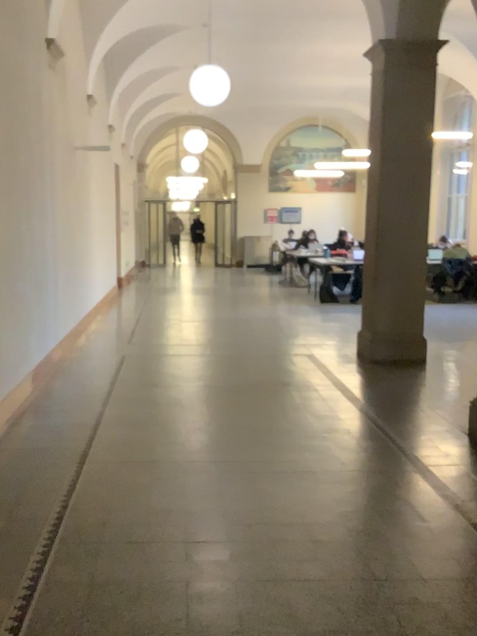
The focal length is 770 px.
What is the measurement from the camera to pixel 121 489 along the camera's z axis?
423cm

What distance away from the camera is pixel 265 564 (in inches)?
133

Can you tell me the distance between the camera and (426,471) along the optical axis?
15.1 ft

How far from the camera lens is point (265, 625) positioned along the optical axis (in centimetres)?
286

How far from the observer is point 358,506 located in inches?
159

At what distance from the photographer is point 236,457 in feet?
15.8

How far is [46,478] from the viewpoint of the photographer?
14.4ft

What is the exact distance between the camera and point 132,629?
9.20 ft

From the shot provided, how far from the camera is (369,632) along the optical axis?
2.84m
